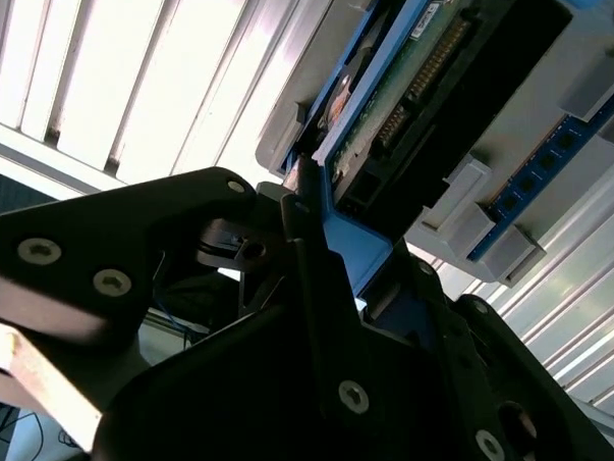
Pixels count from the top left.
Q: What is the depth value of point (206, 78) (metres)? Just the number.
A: 0.242
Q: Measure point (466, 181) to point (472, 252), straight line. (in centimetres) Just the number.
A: 4.9
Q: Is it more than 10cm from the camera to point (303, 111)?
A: Yes
